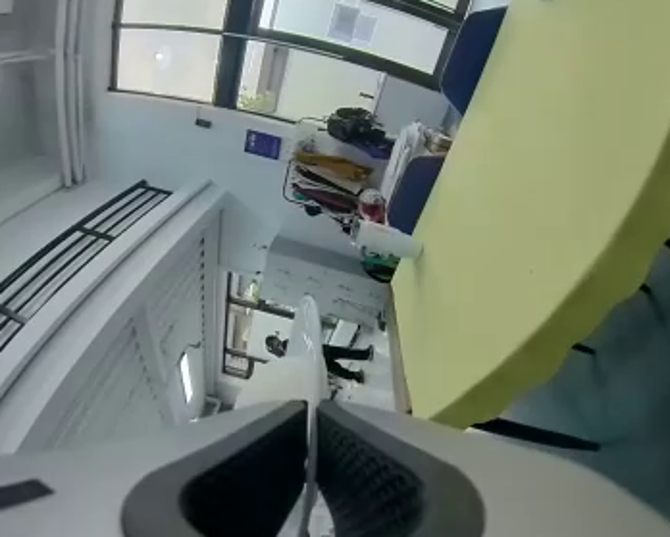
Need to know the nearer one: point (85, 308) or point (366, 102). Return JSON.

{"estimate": "point (85, 308)"}

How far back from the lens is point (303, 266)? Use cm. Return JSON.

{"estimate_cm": 394}

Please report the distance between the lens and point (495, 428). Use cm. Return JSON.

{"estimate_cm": 69}

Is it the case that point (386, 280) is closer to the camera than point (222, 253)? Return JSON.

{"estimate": true}

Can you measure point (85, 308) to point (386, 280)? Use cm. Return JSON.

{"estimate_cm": 289}

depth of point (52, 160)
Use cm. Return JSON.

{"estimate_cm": 309}

